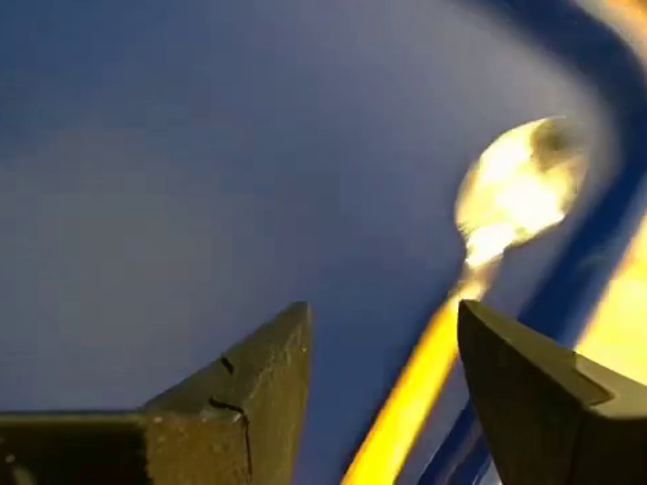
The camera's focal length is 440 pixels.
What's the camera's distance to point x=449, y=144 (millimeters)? 215mm
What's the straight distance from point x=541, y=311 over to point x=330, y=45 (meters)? 0.167m
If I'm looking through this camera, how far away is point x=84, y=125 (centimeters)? 21.4cm
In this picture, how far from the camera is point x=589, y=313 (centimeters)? 17.7cm
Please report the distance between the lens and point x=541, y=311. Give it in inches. 7.6in
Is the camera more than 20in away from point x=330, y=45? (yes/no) no
